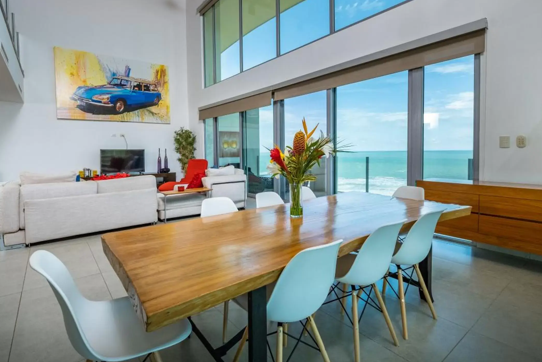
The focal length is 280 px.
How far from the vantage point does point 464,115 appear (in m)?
3.39

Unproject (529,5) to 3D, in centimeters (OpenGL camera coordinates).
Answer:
(249, 171, -281)

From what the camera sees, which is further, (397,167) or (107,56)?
(107,56)

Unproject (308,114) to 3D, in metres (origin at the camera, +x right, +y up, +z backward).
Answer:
(0.66, 1.22, -5.11)

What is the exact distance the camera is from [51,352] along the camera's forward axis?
163 cm

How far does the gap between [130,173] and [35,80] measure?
3.01 m

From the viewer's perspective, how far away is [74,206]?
343 cm

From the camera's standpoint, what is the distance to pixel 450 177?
3.52 metres

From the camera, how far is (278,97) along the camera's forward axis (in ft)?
17.8

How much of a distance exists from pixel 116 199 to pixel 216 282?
336 centimetres

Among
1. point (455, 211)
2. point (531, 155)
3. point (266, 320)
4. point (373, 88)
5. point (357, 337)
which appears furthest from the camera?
point (373, 88)

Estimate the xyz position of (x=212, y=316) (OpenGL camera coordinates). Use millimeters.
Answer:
(-430, -949, -2084)

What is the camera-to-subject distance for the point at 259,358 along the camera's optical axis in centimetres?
110

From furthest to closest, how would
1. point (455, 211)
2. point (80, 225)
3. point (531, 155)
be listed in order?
point (80, 225) > point (531, 155) > point (455, 211)

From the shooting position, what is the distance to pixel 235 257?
1205mm

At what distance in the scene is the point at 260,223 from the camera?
5.79 feet

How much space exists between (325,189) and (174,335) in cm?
398

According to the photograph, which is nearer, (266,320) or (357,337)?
(266,320)

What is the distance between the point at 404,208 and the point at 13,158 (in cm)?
778

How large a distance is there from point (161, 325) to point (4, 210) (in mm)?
3554

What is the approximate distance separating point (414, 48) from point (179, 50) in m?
6.73

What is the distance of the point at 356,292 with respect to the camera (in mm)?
1622
